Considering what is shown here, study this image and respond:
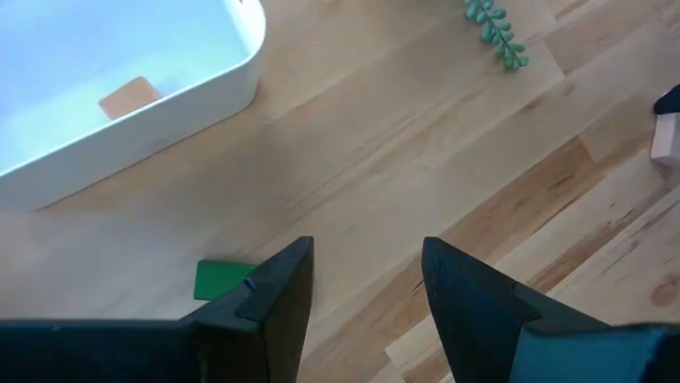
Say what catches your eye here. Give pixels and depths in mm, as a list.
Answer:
- white tray [247, 65]: 164 mm

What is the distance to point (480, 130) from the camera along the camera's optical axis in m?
0.267

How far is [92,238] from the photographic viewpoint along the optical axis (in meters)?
0.218

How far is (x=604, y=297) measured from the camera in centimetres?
27.4

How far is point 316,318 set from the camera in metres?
0.237

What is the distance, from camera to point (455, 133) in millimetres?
263

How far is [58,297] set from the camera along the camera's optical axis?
212 mm

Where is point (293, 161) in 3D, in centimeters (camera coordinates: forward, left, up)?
(24.2, 3.4, 2.3)

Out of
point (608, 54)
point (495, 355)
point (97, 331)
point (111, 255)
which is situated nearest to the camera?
point (97, 331)

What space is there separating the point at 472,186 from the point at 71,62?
0.949ft

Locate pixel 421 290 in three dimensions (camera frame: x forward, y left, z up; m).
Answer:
(0.250, -0.058, -0.070)

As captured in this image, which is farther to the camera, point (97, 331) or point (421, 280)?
point (421, 280)

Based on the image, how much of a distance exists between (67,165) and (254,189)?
102mm

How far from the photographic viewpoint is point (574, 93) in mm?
283

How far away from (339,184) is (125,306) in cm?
16.0

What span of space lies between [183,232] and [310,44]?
159 mm

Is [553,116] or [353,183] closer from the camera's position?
[353,183]

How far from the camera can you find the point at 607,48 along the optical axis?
0.291m
